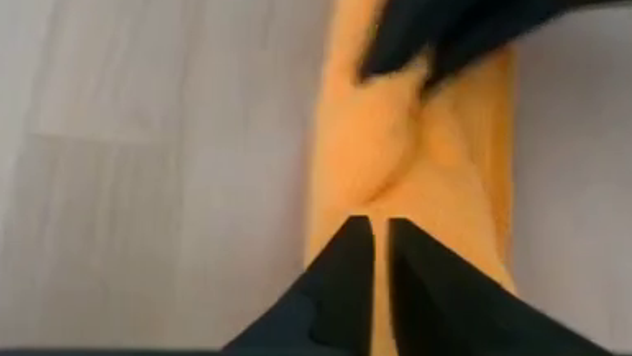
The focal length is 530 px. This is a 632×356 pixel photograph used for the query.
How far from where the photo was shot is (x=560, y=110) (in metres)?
0.19

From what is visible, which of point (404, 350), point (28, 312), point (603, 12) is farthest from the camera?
point (603, 12)

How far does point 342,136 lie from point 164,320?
0.248 ft

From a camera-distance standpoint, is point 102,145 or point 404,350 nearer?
point 404,350

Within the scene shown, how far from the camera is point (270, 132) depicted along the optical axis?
17.0cm

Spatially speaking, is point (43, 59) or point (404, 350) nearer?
point (404, 350)

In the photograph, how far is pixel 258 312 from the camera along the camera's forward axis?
0.520 ft

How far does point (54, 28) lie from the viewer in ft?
0.54

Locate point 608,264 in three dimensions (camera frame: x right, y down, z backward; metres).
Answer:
(0.100, 0.030, -0.180)

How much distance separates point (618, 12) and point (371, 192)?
12.9cm

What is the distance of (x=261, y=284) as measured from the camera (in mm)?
160

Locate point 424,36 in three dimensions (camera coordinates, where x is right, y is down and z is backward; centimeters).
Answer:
(3.2, -4.2, -15.6)

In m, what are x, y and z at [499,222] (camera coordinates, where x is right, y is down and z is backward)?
(0.060, 0.014, -0.173)

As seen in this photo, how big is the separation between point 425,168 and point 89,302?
0.349 feet

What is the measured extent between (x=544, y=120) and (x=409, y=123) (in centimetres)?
5.6

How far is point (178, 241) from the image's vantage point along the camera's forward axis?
159 mm

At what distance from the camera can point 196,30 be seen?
17.3 centimetres

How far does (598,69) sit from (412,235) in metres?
0.14

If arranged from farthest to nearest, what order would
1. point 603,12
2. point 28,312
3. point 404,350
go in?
point 603,12
point 28,312
point 404,350

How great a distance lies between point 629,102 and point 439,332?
168mm

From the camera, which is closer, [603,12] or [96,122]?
[96,122]

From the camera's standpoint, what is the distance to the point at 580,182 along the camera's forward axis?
0.18 meters

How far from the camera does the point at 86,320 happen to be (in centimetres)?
15.0
